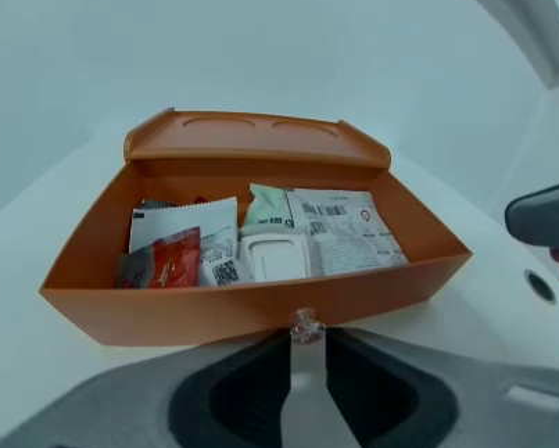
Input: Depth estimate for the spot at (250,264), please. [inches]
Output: roughly 5.0 inches
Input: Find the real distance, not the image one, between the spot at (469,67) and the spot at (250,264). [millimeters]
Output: roughly 697 millimeters
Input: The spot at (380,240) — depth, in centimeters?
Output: roughly 15.9 centimeters
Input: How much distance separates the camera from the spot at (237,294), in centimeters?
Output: roughly 9.0 centimeters
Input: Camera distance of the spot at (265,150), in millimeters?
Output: roughly 158 millimeters
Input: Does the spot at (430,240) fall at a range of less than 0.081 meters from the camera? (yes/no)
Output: no
